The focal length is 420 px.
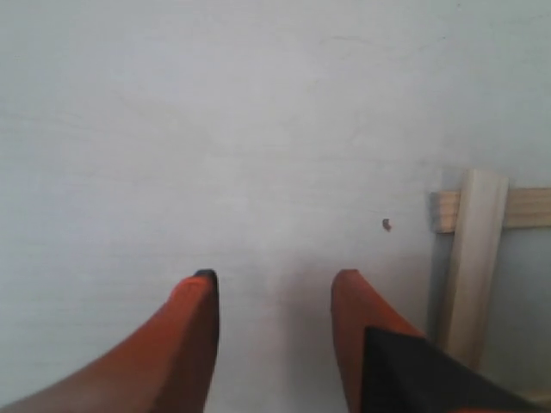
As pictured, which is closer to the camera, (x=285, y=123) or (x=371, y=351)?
(x=371, y=351)

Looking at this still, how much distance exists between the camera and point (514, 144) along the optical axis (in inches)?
8.23

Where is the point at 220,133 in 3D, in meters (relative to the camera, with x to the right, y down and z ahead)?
(-0.022, -0.022, 0.173)

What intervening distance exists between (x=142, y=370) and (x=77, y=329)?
0.097 metres

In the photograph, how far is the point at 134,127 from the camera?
16.5cm

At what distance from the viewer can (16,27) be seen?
0.522 feet

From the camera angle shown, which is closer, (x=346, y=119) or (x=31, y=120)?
(x=31, y=120)

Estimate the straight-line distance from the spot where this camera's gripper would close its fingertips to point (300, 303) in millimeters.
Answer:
56

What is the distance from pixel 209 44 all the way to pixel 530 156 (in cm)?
16.3

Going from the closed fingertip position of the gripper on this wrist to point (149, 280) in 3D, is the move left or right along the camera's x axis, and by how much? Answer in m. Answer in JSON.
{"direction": "left", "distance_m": 0.048}

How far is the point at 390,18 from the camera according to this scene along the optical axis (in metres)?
0.201

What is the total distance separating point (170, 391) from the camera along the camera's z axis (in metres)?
0.070

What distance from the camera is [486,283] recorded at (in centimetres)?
18.4

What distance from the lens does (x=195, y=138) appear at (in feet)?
0.559

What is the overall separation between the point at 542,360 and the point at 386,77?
0.490 feet

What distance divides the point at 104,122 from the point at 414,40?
0.473 feet

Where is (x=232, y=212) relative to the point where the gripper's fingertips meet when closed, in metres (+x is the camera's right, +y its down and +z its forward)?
(-0.018, -0.022, 0.051)

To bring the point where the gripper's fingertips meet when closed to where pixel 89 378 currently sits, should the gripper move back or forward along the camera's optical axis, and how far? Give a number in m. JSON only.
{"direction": "back", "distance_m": 0.053}

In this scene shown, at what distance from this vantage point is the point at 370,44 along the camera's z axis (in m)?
0.196

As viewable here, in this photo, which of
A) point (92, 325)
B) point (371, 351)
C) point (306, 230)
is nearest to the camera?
point (371, 351)

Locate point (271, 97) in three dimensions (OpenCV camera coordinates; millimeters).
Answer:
(-1, -38, 181)

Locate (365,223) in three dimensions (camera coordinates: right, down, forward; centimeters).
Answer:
(4.0, 1.6, 18.4)

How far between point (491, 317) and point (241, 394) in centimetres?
11.6

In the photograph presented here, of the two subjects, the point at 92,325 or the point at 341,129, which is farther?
the point at 341,129

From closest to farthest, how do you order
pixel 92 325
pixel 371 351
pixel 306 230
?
pixel 371 351 < pixel 92 325 < pixel 306 230

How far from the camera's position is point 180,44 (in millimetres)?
174

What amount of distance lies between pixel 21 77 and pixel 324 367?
16.0 centimetres
